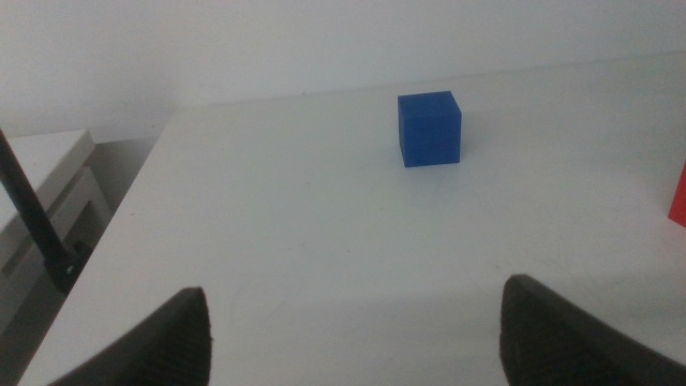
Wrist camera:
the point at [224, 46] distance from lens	591 millimetres
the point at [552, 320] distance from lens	92 millimetres
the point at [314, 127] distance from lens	548 millimetres
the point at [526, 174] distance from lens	417 millimetres
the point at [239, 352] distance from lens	294 millimetres
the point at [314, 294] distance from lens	328 millimetres
